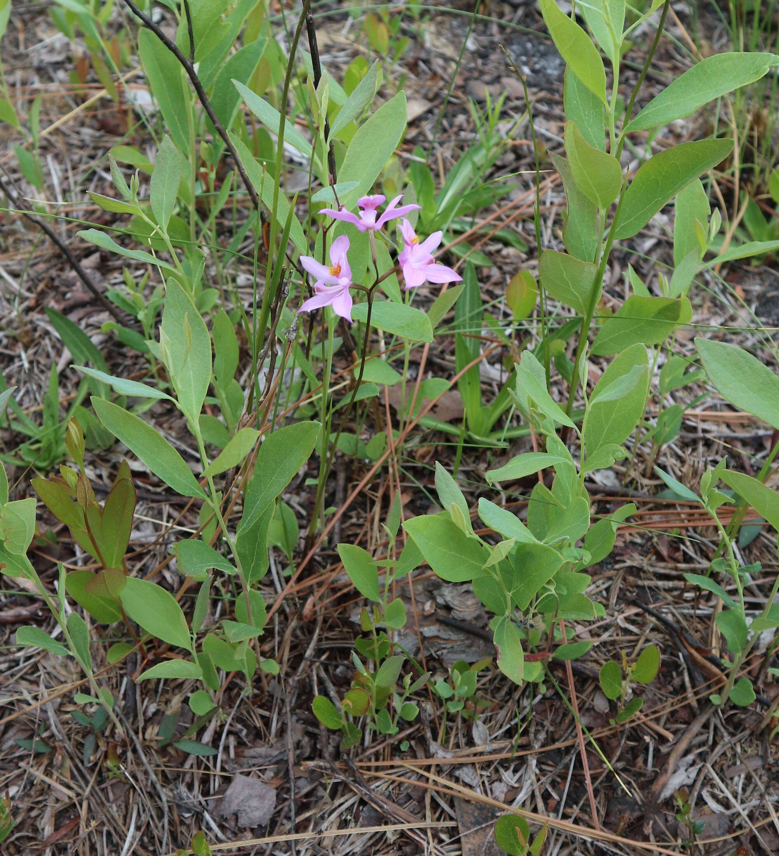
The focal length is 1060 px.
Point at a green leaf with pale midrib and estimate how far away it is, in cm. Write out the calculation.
Pixel: (666, 181)
Endpoints: (612, 227), (731, 139)
Apparent size = sqrt((731 - 612)**2 + (227 - 139)**2) = 148 px
Physical size ~ 6.6 cm
Distance = focal length * physical size / apparent size = 1060 * 6.6 / 148 = 47.3 cm
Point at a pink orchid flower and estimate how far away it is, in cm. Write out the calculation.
Pixel: (370, 212)
Endpoints: (320, 213), (421, 206)
Apparent size = sqrt((421 - 320)**2 + (213 - 206)**2) = 101 px
Physical size ~ 4.2 cm
Distance = focal length * physical size / apparent size = 1060 * 4.2 / 101 = 44.1 cm
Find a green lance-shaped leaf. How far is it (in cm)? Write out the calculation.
Pixel: (187, 349)
Endpoints: (173, 279), (197, 419)
Apparent size = sqrt((197 - 173)**2 + (419 - 279)**2) = 142 px
Physical size ~ 6.3 cm
Distance = focal length * physical size / apparent size = 1060 * 6.3 / 142 = 47.0 cm
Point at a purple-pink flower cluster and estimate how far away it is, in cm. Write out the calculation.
Pixel: (370, 222)
Endpoints: (298, 310), (442, 233)
Apparent size = sqrt((442 - 298)**2 + (310 - 233)**2) = 163 px
Physical size ~ 6.9 cm
Distance = focal length * physical size / apparent size = 1060 * 6.9 / 163 = 44.9 cm
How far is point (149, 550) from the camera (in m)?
0.585
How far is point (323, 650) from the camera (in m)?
0.547
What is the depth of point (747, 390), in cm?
46.8
